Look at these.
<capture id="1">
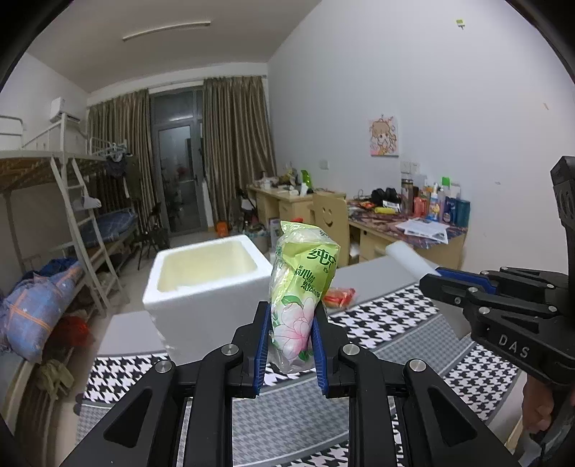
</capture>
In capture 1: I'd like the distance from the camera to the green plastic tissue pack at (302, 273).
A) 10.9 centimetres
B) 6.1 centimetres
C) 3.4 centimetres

A

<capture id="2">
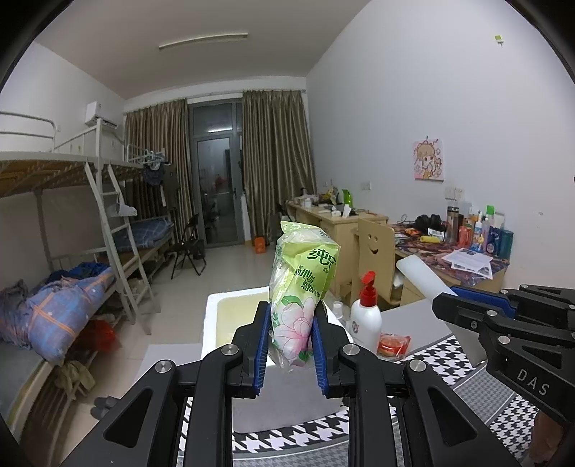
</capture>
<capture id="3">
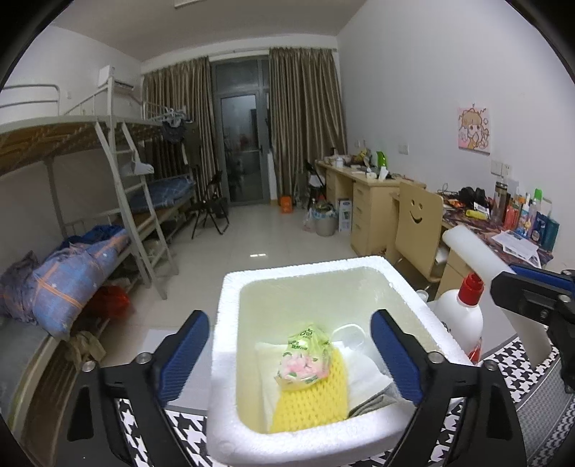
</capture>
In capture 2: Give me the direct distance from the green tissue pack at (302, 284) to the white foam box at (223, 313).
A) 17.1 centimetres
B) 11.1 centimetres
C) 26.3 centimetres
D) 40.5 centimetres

C

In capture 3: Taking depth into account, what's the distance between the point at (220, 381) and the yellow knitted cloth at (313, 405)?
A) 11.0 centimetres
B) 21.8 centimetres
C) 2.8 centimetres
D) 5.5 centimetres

A

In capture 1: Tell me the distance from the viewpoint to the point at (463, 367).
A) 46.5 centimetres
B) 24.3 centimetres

B

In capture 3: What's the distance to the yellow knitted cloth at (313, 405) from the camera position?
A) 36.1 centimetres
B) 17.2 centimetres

B

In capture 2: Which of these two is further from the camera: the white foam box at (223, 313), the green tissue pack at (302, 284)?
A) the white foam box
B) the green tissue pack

A

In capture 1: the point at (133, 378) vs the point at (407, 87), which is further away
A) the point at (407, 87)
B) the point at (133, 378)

A

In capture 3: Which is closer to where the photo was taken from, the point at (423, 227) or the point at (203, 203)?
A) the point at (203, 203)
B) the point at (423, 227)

B

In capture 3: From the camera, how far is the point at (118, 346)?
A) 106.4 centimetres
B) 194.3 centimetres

A

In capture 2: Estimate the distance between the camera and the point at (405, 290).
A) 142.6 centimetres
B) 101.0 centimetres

B

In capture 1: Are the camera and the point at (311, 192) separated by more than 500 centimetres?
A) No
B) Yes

A

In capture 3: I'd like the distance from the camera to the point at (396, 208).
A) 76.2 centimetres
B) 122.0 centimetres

B

